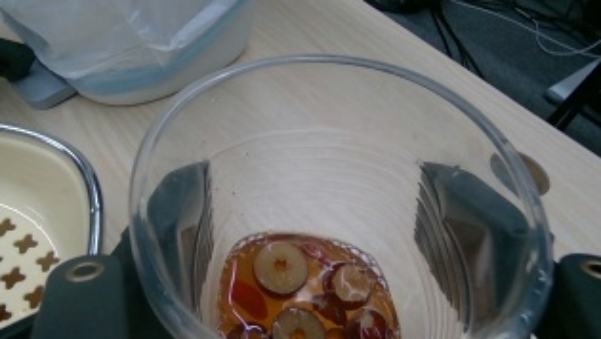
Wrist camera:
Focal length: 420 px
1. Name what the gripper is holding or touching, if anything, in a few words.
A clear, round-rimmed container
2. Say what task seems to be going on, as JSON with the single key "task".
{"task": "handling a clear container of amber liquid with round slices and reddish pieces in it"}
3. How far into the scene is the surface at (98, 23), counting from the camera? Answer in mm.
238mm.
4. how far away is the surface at (571, 187) from the camera in this shot
Answer in mm.
357mm.
5. Relative to the camera, is the bin bag at pixel (113, 2) farther off than the surface at (516, 10)? Return a boolean.
False
6. Less than 500mm between the lens and the surface at (170, 56)? Return a boolean.
True
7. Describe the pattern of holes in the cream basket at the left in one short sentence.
The basket has rows of cross-shaped, flower-like holes.
